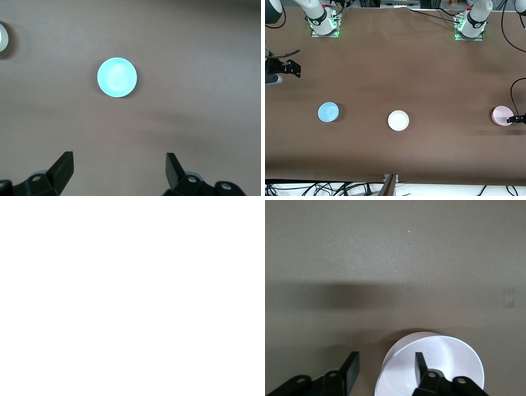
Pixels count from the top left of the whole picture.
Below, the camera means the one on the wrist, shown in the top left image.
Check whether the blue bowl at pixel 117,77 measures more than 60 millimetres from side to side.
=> yes
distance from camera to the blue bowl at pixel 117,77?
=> I'd say 518 millimetres.
